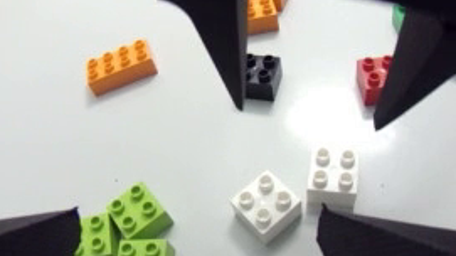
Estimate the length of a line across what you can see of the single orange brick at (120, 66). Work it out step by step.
Actual span ≈ 6.5 cm
Edge pixels: (87, 80), (152, 54)
Span in pixels = √((152 − 87)² + (80 − 54)²) = 70 px
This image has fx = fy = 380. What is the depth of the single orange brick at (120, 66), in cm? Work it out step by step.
Depth = focal length × actual span / span in pixels = 380 × 6.5 / 70 = 35.3 cm
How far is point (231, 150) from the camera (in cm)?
27.4
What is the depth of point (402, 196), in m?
0.216
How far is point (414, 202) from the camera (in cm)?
21.0
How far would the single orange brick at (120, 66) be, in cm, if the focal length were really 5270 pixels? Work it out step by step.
Depth = focal length × actual span / span in pixels = 5270 × 6.5 / 70 = 489.4 cm
